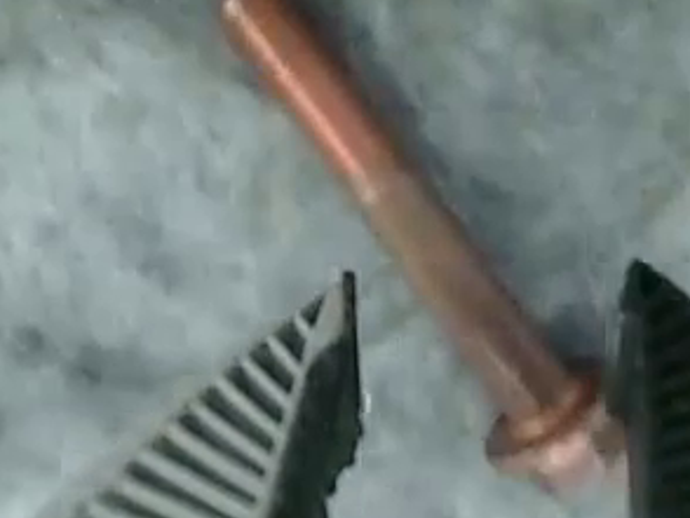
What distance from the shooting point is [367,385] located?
5.57 inches

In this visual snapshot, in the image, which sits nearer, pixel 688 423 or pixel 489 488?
pixel 688 423

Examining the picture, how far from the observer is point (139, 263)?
13.8 centimetres

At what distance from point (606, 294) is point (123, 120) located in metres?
0.06

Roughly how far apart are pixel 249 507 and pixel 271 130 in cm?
5.2

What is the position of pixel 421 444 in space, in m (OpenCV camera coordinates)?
(0.010, 0.025, 0.144)

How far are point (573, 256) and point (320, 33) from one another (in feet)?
0.14

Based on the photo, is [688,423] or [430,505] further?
[430,505]

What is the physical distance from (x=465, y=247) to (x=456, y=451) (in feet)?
0.10

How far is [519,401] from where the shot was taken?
0.14 meters

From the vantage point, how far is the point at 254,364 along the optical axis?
111mm

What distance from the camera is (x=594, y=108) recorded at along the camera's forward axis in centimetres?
12.6

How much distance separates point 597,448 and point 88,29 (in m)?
0.08

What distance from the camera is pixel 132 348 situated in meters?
0.14

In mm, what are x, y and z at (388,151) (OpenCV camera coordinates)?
(5, -13, 127)

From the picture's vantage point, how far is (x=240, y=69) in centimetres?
12.9

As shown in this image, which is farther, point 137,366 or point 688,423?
point 137,366

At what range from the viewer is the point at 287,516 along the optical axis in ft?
0.32

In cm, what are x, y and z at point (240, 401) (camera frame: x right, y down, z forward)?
(-1.0, 1.4, 10.7)

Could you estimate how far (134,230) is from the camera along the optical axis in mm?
137
